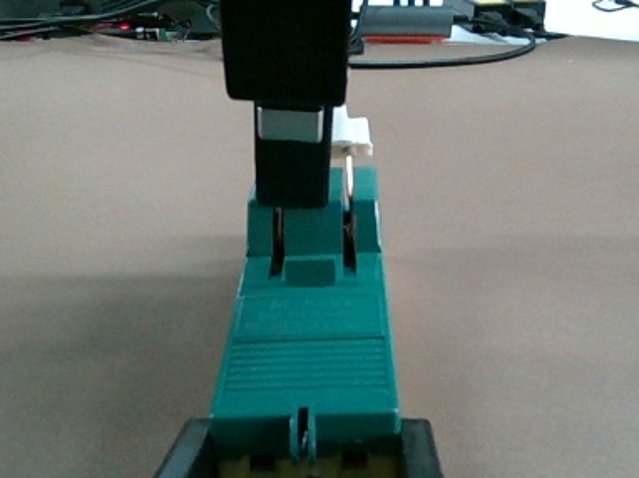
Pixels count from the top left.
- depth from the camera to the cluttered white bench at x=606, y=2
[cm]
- 81.0 cm from the camera.
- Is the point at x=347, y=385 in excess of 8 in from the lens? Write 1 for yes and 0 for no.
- 0
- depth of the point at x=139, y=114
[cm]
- About 43.6 cm from the camera.
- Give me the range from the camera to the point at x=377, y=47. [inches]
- Close to 23.6 in.
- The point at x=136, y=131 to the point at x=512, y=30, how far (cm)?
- About 41.4 cm.
